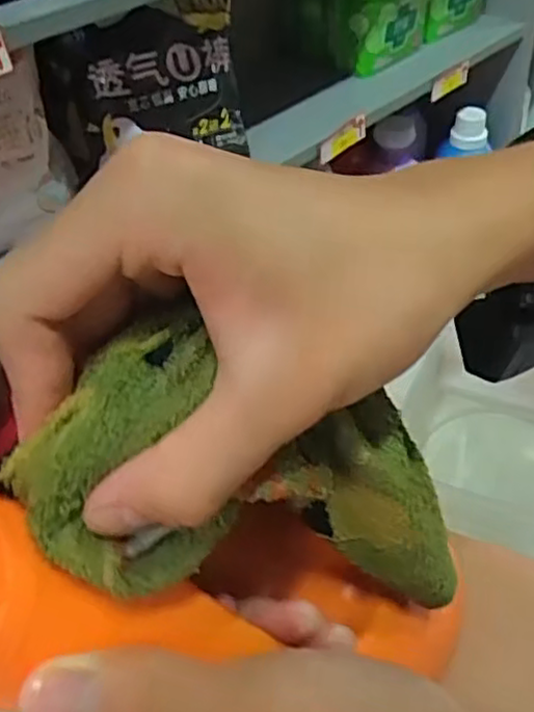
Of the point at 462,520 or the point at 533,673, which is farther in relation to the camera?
the point at 462,520

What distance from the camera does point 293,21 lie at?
0.973 metres

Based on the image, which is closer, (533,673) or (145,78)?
(533,673)

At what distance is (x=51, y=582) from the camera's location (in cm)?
18.9

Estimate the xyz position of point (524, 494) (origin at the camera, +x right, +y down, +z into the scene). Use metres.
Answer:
(0.433, 0.231, 1.208)

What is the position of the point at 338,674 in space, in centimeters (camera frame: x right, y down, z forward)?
(2.0, 8.8, 20.6)

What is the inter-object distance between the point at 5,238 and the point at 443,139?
751 mm

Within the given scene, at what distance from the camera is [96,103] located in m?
0.701

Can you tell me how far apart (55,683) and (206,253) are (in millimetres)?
114

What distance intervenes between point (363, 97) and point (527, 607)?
0.730 m

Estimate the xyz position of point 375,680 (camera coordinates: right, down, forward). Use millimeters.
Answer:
(31, 91, 208)

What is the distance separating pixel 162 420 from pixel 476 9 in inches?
43.58

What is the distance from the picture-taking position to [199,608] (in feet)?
0.720

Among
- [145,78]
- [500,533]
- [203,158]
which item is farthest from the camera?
[500,533]

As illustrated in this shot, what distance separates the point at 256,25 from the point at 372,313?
0.907m

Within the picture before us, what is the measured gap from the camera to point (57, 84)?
2.540ft

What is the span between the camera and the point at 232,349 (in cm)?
17.9

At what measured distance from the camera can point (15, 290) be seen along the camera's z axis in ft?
0.543

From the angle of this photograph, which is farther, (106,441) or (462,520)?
(462,520)

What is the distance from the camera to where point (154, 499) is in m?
0.178

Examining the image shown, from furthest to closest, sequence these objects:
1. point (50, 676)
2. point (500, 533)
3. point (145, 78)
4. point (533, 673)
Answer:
point (500, 533), point (145, 78), point (533, 673), point (50, 676)

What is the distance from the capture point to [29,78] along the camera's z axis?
65.6cm

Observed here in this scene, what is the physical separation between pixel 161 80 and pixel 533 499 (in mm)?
903
